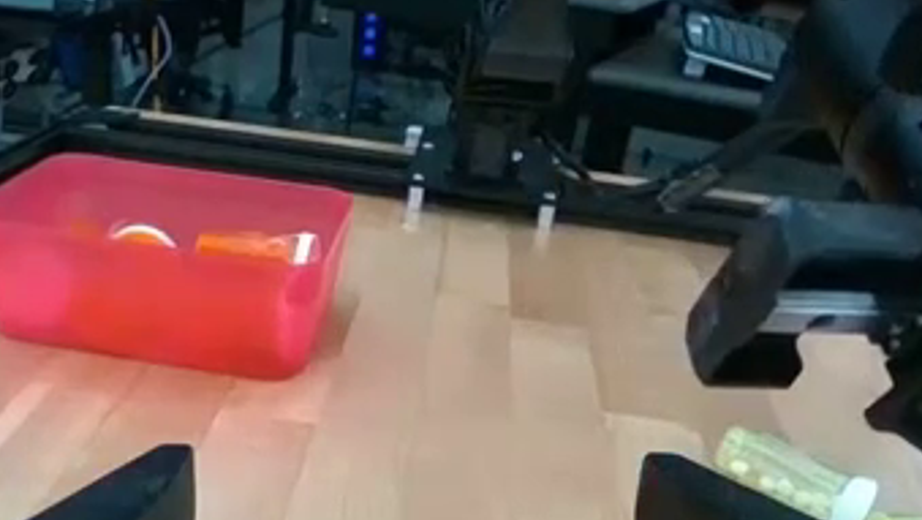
[request] Work out how far left or right the red bin at (93, 289) is from the claw. In m, please. Count left as positive.
[reply] 0.131
[request] How much approach distance remains between the fingertips and the red bin at (93, 289)? In m, please.
[reply] 0.315
